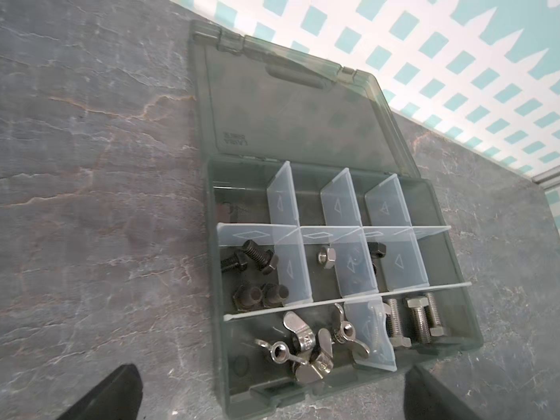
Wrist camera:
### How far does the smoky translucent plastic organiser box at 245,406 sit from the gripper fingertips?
133 mm

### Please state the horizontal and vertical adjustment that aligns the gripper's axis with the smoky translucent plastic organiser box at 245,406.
16 mm left / 115 mm down

